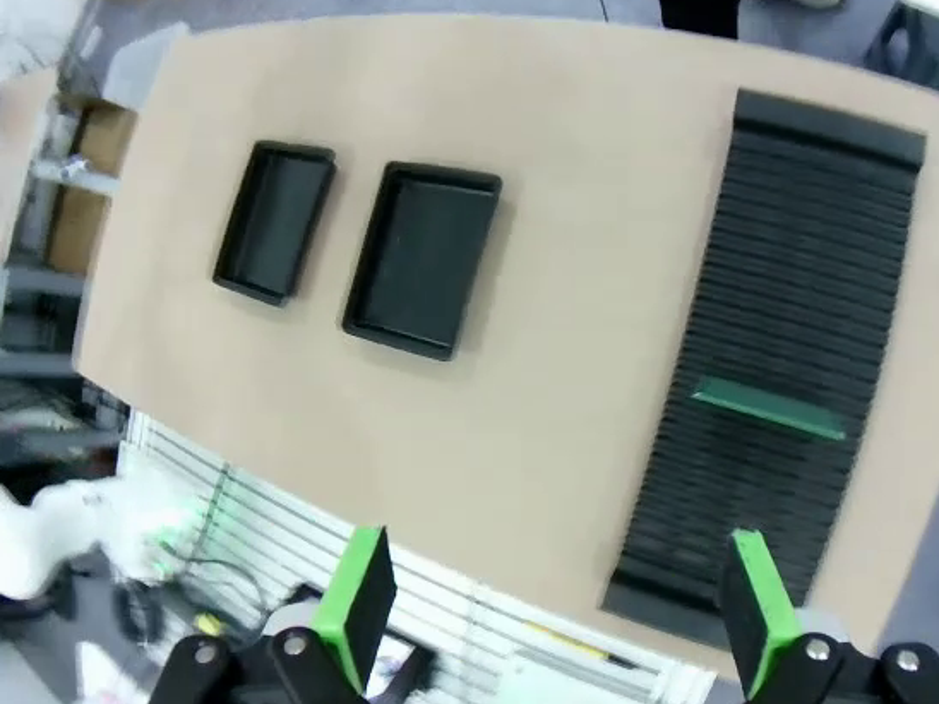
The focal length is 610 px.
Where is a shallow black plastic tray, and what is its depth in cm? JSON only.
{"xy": [432, 211], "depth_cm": 62.8}
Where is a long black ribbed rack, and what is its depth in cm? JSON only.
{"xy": [801, 271], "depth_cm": 50.0}
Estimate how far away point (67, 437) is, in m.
1.681
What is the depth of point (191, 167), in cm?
75.0
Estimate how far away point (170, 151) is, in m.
0.767
